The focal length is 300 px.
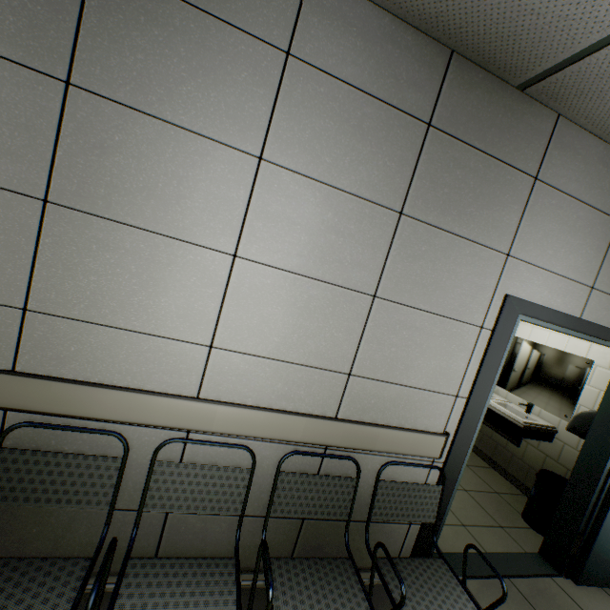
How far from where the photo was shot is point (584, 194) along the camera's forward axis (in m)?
2.01

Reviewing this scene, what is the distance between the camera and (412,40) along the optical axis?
156cm

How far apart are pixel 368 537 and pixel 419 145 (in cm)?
234

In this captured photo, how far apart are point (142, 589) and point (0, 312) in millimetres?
1355

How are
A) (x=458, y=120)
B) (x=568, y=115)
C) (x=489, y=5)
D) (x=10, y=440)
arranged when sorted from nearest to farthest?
(x=489, y=5) < (x=10, y=440) < (x=458, y=120) < (x=568, y=115)

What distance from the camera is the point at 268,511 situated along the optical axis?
1723 mm

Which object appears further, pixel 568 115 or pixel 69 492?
pixel 568 115

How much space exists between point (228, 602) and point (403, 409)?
132 centimetres

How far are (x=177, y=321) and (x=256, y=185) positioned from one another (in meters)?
0.78

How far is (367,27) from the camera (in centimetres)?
149

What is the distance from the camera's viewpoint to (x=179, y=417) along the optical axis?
1570 mm

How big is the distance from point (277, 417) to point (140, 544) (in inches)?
40.6

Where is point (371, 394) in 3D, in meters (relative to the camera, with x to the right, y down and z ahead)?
(0.41, 0.55, 1.88)

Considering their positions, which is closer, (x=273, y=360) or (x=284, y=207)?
(x=284, y=207)

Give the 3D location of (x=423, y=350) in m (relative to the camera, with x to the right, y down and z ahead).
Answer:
(0.75, 0.28, 1.92)

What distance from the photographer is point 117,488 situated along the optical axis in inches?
59.1

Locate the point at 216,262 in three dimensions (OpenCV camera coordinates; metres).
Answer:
(-0.44, -0.21, 1.52)

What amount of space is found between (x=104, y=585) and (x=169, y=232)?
1.55 metres

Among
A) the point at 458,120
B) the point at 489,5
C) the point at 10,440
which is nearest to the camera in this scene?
the point at 489,5

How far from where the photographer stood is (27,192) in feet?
4.21

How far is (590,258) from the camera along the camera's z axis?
6.97ft

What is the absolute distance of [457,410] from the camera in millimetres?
2078

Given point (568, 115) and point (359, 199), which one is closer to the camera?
point (359, 199)
